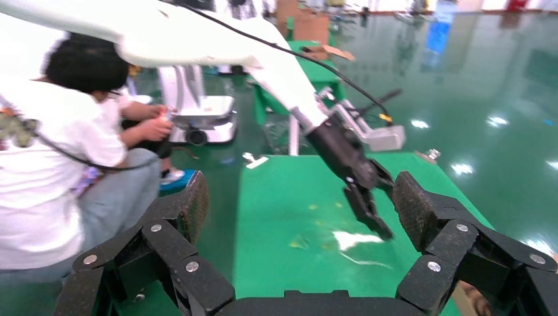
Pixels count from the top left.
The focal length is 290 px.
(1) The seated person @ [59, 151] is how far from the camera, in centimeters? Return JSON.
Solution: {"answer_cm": 76.8}
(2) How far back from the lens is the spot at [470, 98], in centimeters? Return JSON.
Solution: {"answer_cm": 248.6}
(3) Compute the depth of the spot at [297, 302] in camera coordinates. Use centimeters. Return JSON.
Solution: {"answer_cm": 6.8}
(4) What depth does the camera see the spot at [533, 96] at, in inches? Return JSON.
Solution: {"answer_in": 98.5}
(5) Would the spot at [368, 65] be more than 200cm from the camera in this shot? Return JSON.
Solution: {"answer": true}
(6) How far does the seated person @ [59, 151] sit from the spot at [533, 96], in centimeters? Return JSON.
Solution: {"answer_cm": 335.8}
